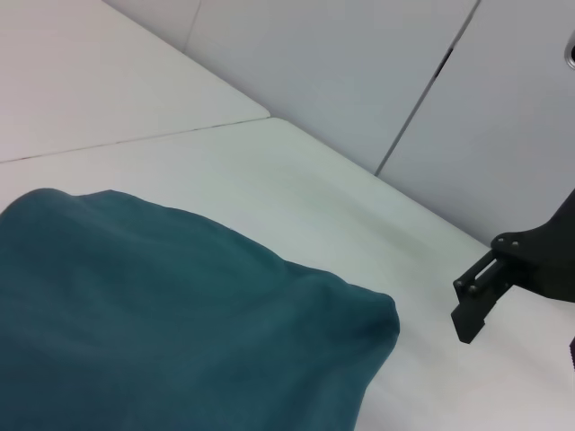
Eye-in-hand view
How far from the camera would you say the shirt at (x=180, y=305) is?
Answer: Depth: 304 millimeters.
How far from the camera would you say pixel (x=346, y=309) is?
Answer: Depth: 365 millimeters.
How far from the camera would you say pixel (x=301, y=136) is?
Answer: Depth: 818 millimeters.
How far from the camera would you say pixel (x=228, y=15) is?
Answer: Depth: 865 millimeters.
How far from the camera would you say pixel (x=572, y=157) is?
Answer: Depth: 703 millimeters.
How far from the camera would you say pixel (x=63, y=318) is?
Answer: Depth: 270 millimeters.
